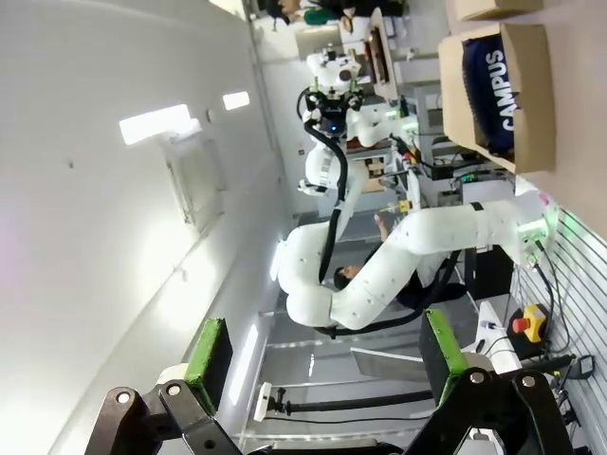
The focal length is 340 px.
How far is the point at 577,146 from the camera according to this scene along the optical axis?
384 mm

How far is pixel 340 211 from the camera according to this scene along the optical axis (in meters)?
0.935

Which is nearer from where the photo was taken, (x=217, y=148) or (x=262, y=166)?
(x=217, y=148)

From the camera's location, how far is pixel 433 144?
2.415m

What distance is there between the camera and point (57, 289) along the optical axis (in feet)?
4.492

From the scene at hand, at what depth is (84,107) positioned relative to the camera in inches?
64.54

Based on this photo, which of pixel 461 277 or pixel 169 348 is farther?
pixel 461 277

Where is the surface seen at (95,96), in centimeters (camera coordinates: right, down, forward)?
(-127.2, -84.5, 172.8)

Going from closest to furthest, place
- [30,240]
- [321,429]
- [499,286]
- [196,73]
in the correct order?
[30,240]
[499,286]
[321,429]
[196,73]

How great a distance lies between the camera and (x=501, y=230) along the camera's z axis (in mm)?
756

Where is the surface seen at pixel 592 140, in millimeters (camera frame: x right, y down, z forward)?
(396, -129, 342)

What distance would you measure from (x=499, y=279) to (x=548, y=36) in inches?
81.86

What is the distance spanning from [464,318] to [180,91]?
3469 millimetres

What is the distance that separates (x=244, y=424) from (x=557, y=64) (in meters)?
3.351

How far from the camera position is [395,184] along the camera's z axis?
3042 mm

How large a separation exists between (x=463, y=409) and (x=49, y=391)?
178.1 centimetres

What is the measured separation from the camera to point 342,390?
3088 millimetres

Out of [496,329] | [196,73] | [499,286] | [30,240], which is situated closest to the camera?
[496,329]

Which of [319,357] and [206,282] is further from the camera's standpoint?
[319,357]

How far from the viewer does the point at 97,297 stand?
1645mm

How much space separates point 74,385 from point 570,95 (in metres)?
2.050

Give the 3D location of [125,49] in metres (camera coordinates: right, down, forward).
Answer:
(-1.279, -1.329, 2.009)

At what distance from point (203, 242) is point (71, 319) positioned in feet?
5.373
